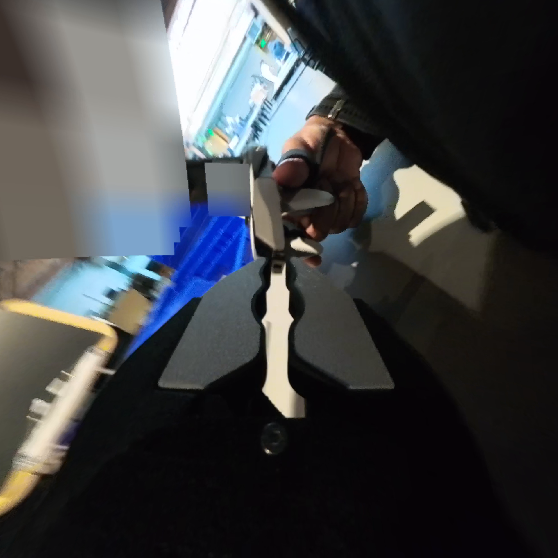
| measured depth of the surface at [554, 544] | 3.2 in |
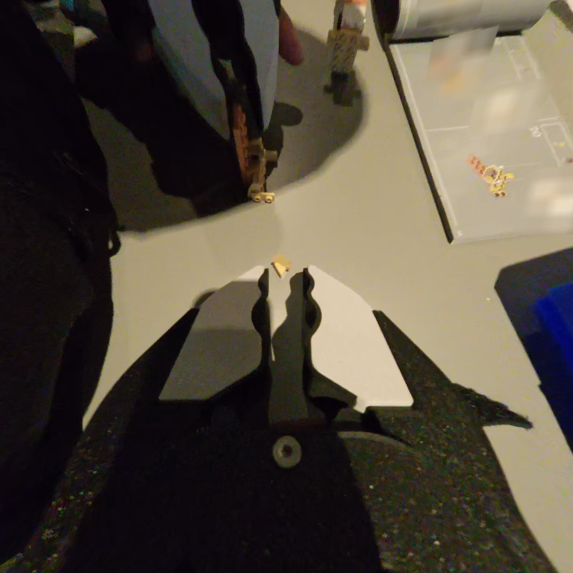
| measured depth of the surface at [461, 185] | 7.0 in |
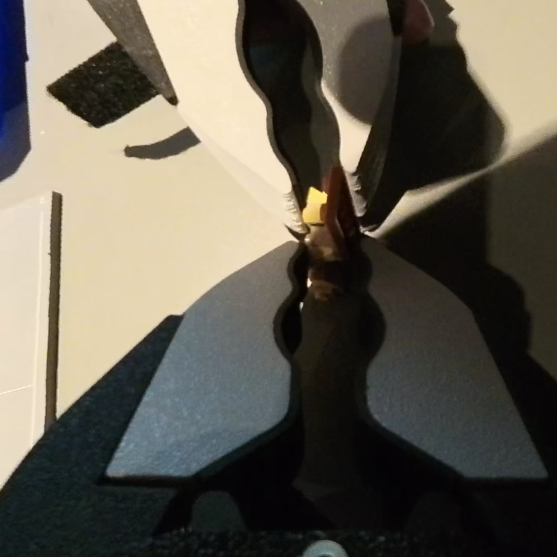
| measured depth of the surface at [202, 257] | 7.1 in |
